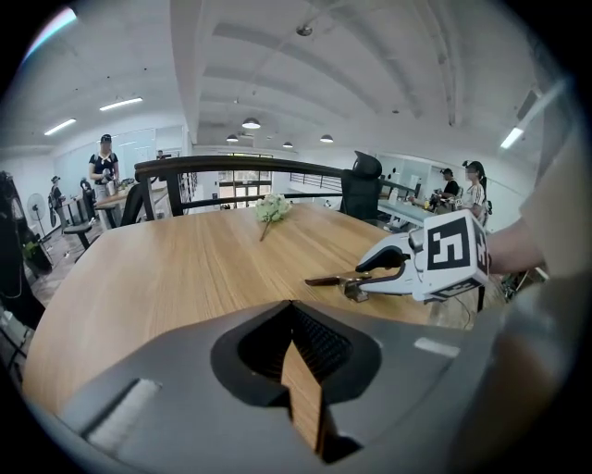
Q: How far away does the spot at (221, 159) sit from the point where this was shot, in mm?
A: About 634 mm
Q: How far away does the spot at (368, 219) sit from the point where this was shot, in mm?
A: About 1010 mm
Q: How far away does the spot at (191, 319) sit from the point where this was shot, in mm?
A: About 173 mm
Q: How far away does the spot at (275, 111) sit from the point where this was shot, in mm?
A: About 4636 mm
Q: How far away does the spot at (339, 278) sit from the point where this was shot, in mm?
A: About 272 mm
